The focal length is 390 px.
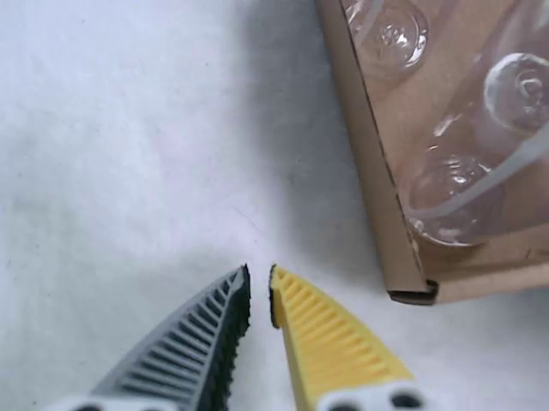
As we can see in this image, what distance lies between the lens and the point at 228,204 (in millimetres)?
166

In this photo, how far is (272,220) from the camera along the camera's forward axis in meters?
0.164

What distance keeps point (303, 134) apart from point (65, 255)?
114mm

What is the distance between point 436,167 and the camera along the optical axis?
16.3 cm

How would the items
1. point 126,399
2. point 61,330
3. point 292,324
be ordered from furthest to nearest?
point 61,330, point 292,324, point 126,399

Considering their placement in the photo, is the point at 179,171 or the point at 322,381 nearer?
the point at 322,381

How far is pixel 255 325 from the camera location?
0.156 meters

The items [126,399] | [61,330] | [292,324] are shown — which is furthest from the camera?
[61,330]

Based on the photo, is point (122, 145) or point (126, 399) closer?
point (126, 399)

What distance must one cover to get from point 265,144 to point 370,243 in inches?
2.45

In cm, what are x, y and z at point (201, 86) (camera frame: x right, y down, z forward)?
(-3.4, -5.5, 17.9)

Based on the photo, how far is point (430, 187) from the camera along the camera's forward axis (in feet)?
0.532

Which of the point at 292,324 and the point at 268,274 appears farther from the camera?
the point at 268,274

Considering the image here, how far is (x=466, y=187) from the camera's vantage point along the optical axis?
16.1 cm

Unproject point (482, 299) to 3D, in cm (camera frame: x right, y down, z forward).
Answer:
(8.3, 3.7, 15.5)

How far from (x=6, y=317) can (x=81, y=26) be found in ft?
0.452

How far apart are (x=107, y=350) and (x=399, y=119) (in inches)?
6.10

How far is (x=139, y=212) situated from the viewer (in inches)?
6.58

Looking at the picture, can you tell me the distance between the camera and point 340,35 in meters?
0.147

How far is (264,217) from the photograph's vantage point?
164 millimetres

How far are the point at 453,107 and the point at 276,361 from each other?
0.426 ft

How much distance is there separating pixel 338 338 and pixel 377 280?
0.212 feet

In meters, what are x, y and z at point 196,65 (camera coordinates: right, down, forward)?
(-0.037, -0.066, 0.181)
